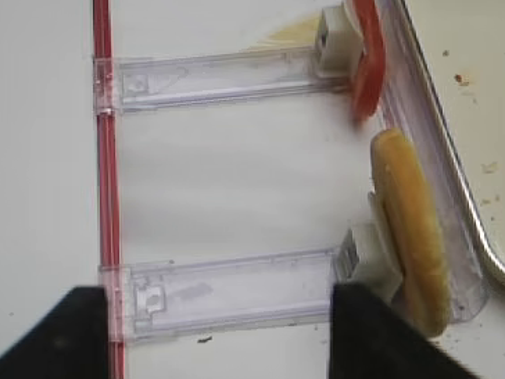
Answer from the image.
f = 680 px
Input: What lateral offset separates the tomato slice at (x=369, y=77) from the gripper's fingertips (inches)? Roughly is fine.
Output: 3 right
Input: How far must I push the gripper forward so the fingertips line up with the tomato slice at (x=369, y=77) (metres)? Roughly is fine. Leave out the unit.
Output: 0.25
